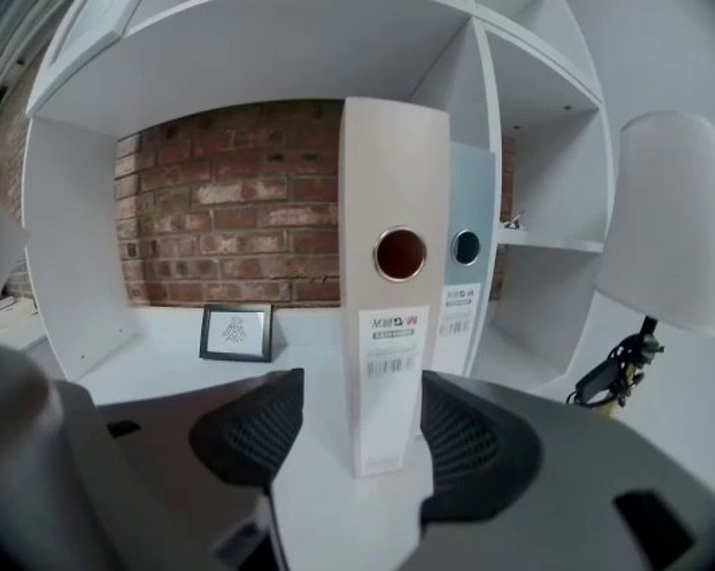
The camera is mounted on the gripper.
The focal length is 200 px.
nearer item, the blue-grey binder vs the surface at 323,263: The blue-grey binder
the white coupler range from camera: Not visible
